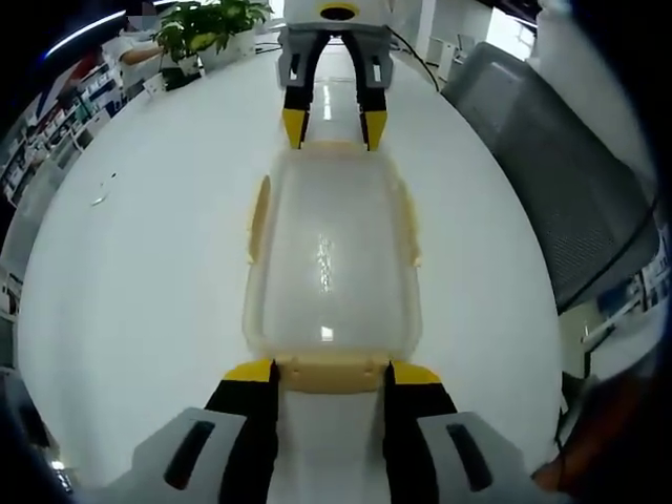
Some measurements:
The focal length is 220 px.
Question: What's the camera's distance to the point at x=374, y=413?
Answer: 10.9 centimeters or so.

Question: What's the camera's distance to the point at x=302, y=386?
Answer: 10.8 centimeters or so.

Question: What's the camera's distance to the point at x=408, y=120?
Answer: 23.8 centimeters or so.

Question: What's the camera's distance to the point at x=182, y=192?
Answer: 18.2 centimeters or so.

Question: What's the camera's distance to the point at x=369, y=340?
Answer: 12.2 centimeters or so.

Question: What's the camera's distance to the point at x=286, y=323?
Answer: 12.6 centimeters or so.

